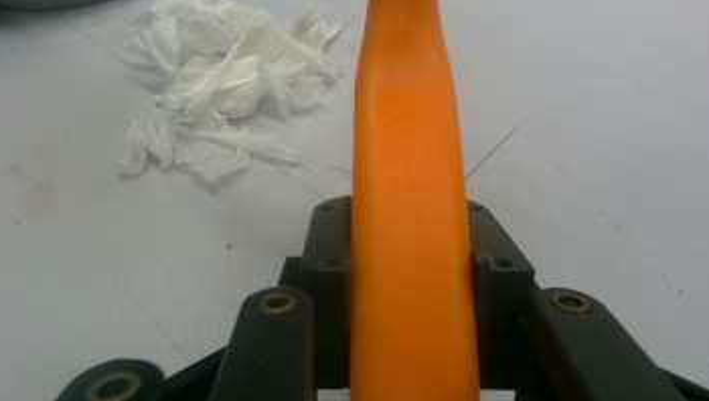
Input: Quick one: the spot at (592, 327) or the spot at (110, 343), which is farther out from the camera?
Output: the spot at (110, 343)
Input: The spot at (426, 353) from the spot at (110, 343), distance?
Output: 0.161 m
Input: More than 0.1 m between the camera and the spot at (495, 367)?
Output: no
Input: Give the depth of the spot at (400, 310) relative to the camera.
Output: 0.077 m
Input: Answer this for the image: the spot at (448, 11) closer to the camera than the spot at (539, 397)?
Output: no
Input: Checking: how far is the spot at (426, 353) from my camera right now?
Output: 0.073 m
